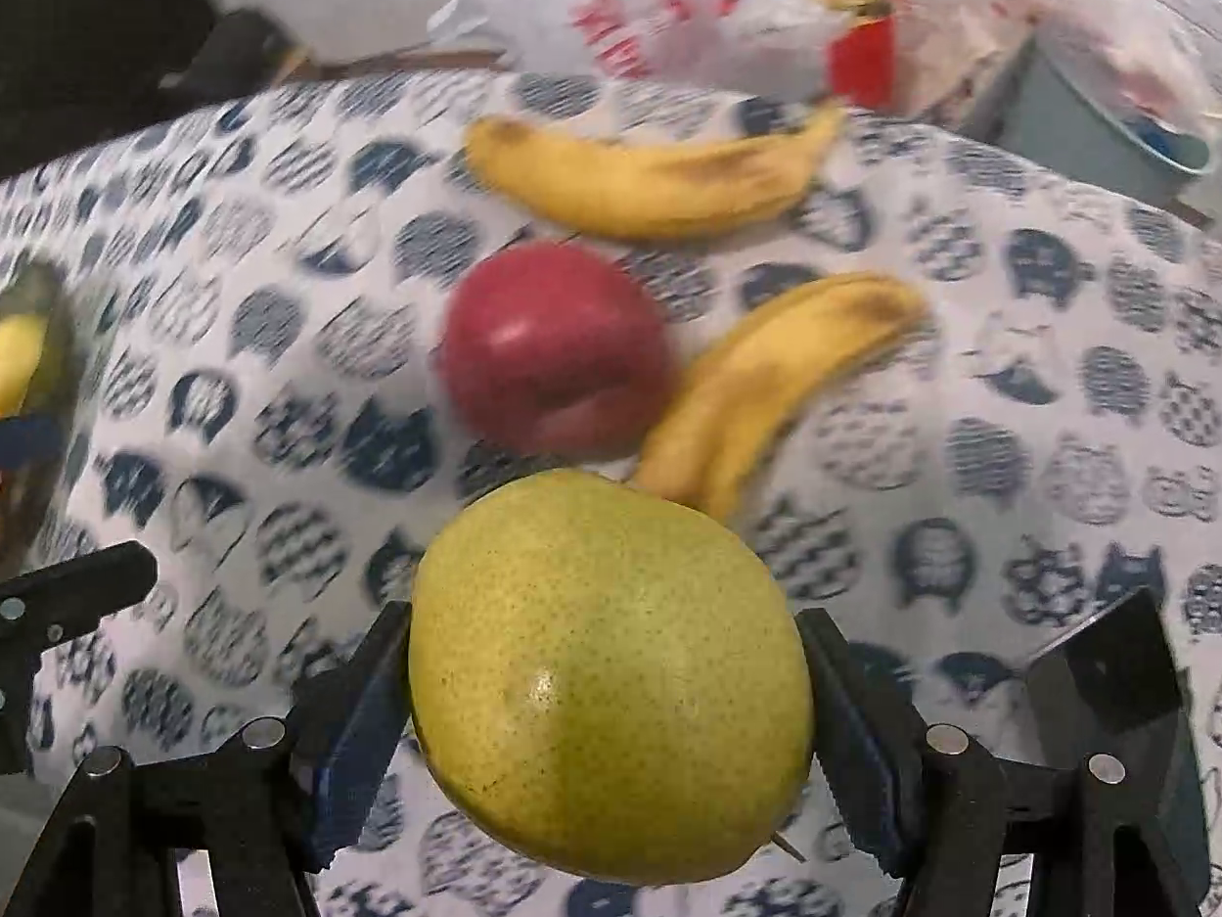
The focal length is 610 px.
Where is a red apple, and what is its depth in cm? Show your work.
Position in the image: (557, 356)
Edge pixels: (444, 336), (673, 363)
Apparent size = sqrt((673 - 444)^2 + (363 - 336)^2) = 231 px
Real size: about 7.0 cm
Depth = focal length * real size / apparent size = 610 * 7.0 / 231 = 18.5 cm
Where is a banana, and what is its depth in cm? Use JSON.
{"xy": [583, 184], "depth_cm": 20.3}
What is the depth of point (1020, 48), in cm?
39.8
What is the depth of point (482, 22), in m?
0.552
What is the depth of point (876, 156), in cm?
21.0
